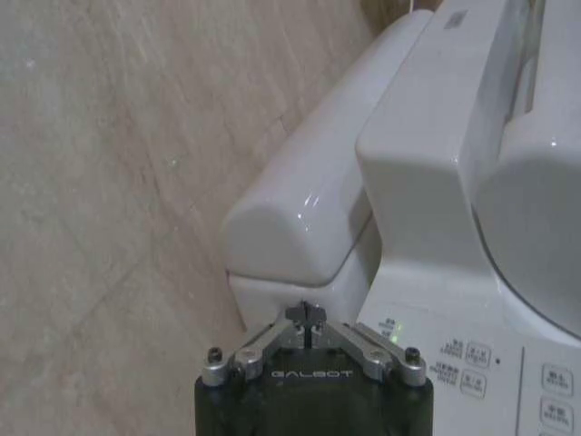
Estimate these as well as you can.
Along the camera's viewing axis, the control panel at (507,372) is 17.1 cm out.
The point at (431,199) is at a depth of 20.8 cm.
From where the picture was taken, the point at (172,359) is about 37.2 cm away.
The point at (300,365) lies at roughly 12.7 cm from the camera.
